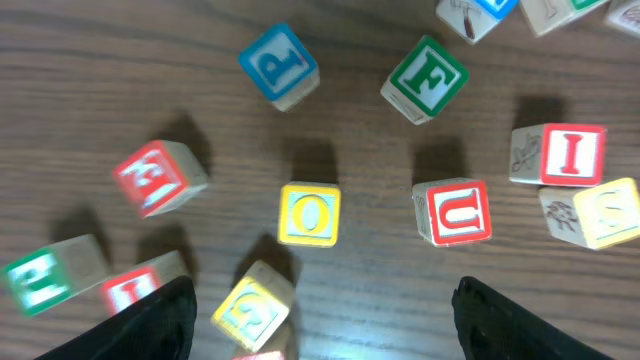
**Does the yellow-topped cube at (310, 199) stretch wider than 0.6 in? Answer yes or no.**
yes

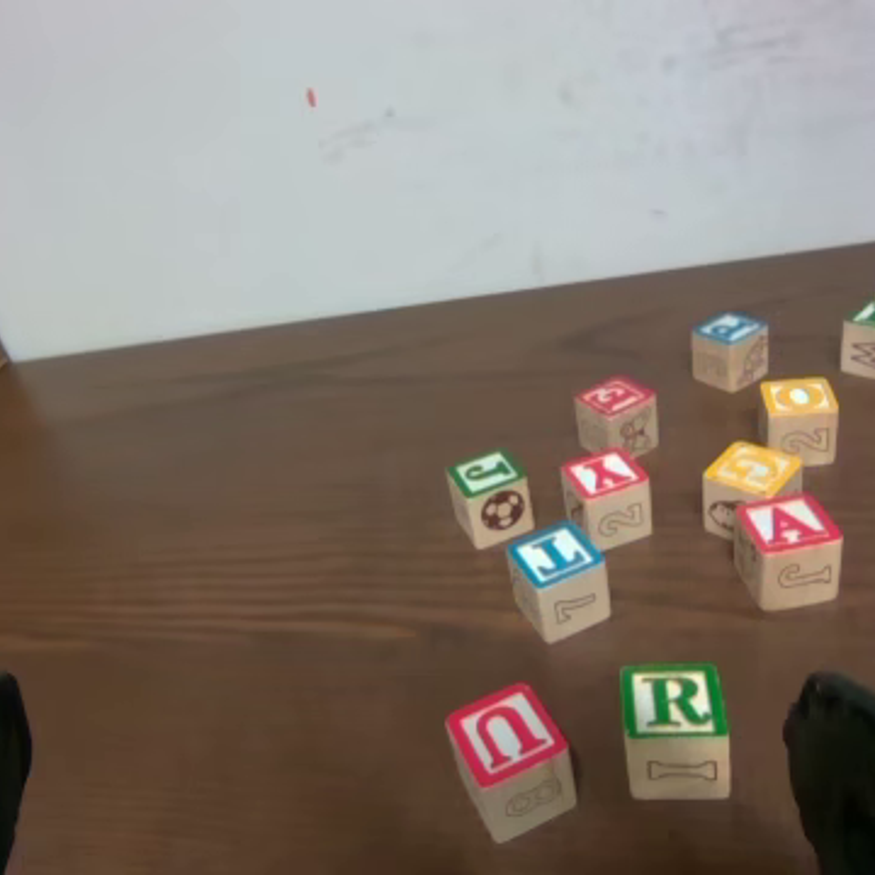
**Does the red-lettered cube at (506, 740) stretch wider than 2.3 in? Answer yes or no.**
no

